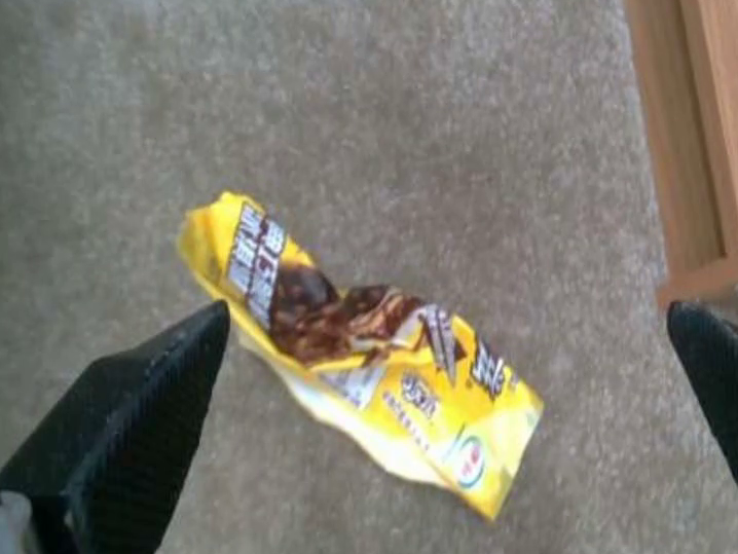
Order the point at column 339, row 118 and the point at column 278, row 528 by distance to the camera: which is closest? the point at column 278, row 528
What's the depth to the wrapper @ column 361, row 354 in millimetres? 247 millimetres
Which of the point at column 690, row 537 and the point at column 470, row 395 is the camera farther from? the point at column 690, row 537
